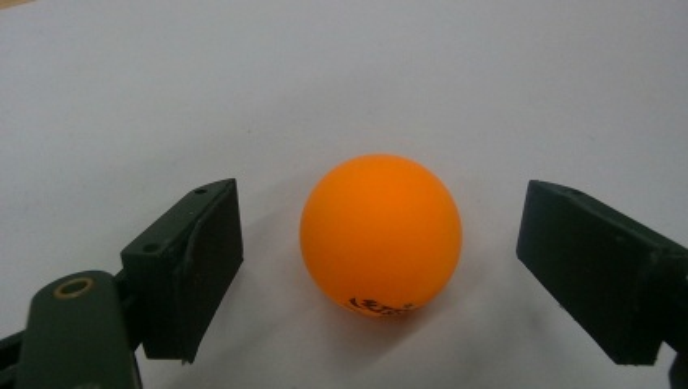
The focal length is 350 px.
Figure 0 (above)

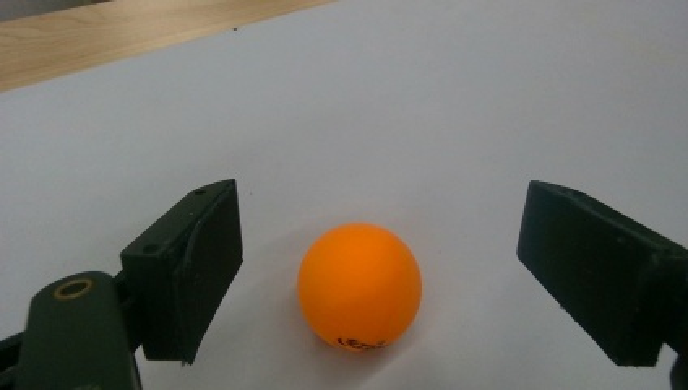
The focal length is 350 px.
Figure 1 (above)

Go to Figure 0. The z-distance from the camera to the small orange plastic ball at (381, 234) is 7.6cm.
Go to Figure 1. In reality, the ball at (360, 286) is 3.8cm wide.
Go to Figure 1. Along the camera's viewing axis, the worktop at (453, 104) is 20.4cm out.
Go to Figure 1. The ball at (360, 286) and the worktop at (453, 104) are 14.2cm apart.
